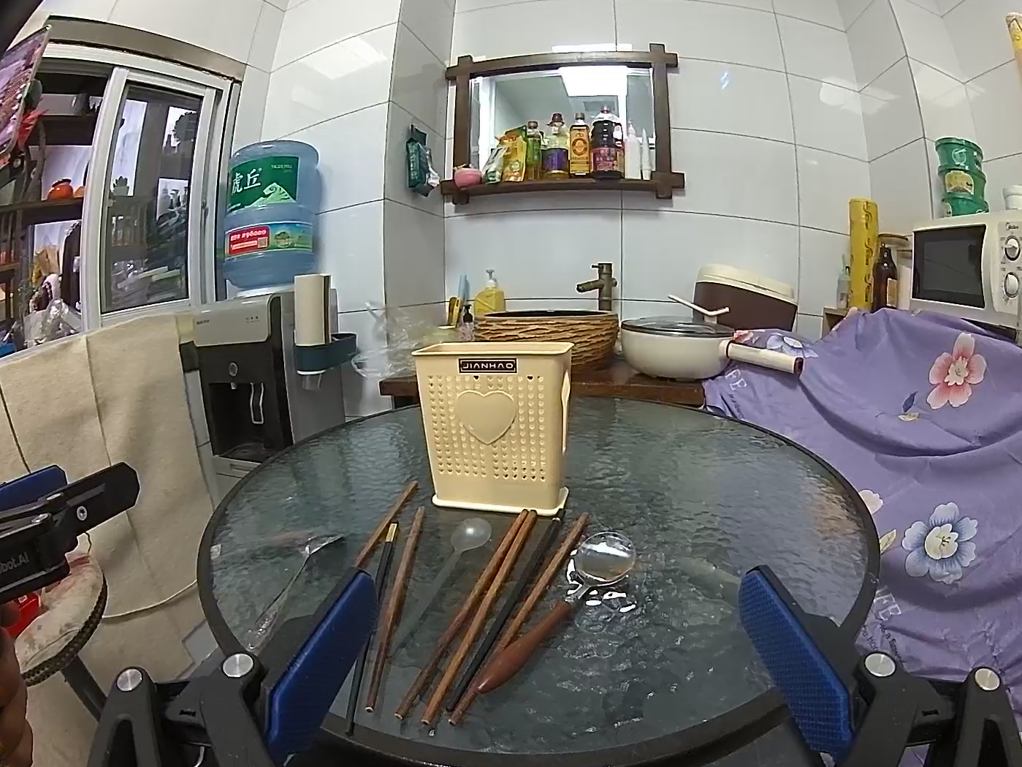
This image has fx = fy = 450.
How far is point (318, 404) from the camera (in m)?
1.069
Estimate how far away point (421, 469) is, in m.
0.544
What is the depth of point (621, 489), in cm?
48.4
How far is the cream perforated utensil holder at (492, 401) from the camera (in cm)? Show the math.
Physical size ≈ 13.5 cm
Edges: (424, 428), (566, 428)
Apparent size = 566 - 424 = 142 px
Distance = focal length × physical size / apparent size = 450 × 13.5 / 142 = 42.8 cm
